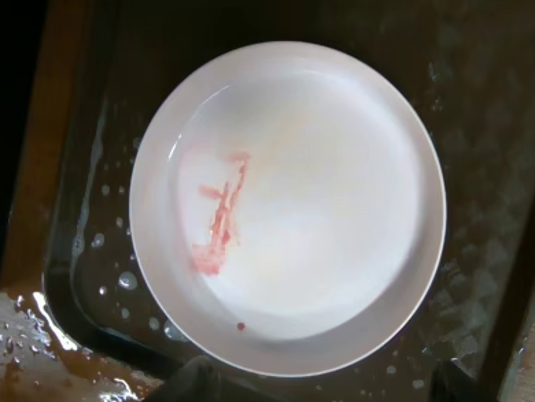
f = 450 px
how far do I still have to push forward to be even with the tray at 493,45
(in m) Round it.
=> Around 0.18 metres
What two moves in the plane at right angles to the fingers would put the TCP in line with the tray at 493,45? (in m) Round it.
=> Right: 0.09 metres, up: 0.06 metres
